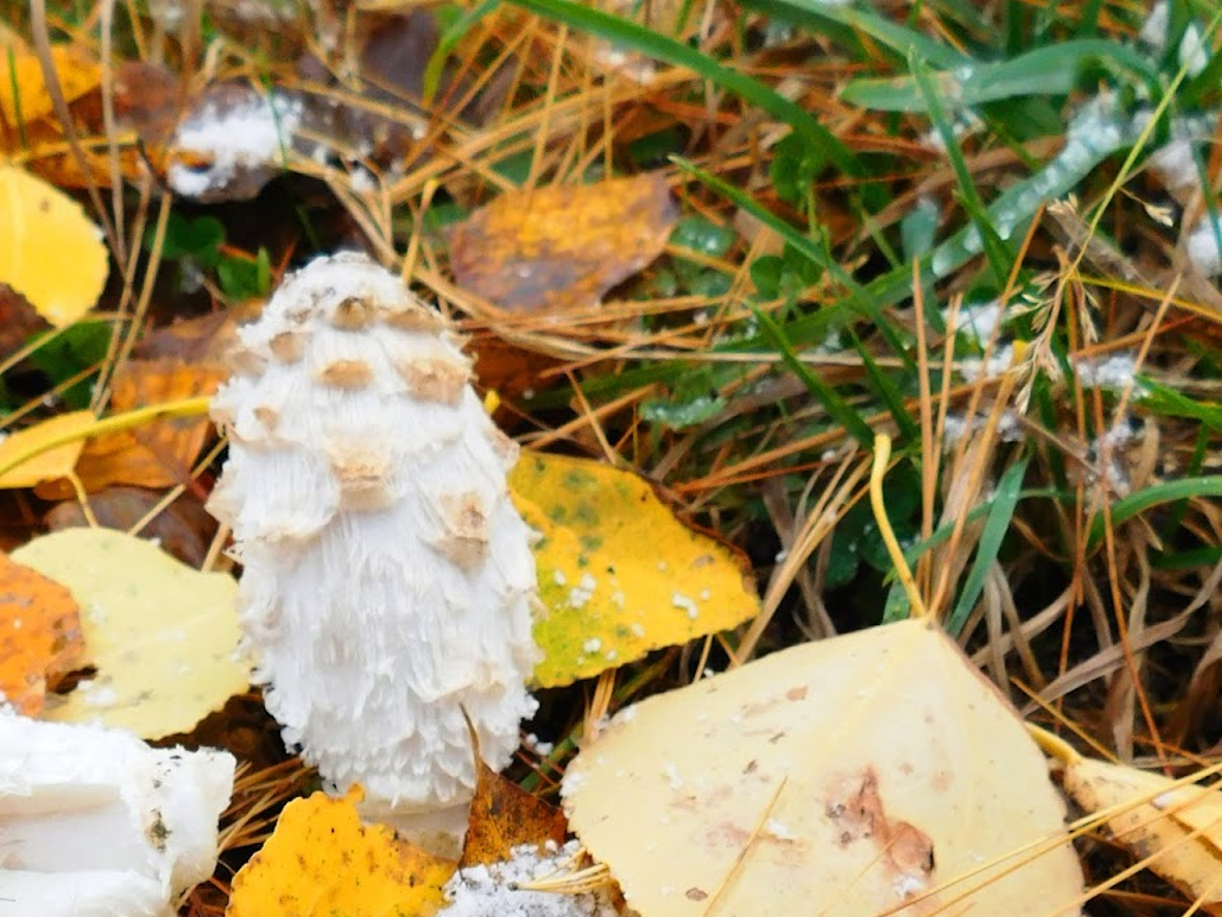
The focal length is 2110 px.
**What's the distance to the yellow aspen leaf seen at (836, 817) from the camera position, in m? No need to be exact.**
0.24 meters.

